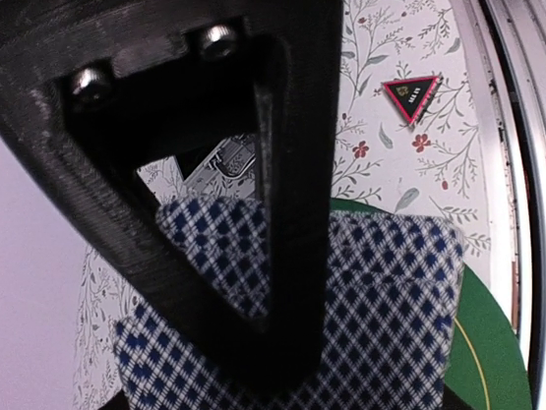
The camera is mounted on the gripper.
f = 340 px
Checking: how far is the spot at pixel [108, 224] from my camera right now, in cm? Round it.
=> 5 cm
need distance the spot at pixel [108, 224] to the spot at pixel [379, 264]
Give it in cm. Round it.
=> 5 cm
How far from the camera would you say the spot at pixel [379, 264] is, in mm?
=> 62 mm
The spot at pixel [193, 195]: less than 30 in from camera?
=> yes
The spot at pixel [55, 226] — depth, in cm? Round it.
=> 59 cm
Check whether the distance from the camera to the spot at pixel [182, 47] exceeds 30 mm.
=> yes
